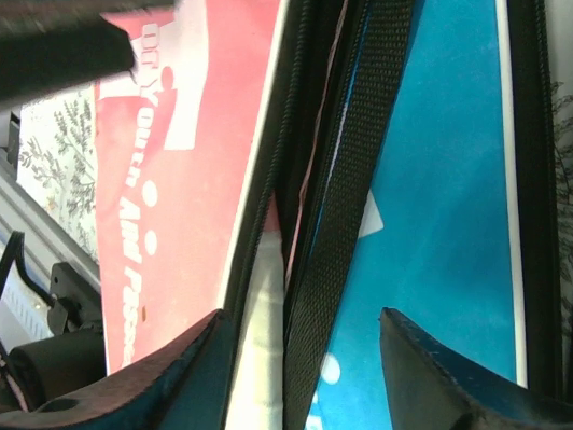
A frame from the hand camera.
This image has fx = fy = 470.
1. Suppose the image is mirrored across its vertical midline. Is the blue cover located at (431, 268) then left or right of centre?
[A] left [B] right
[A] left
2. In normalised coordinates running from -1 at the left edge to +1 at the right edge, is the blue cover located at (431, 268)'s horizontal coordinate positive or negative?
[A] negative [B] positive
[B] positive
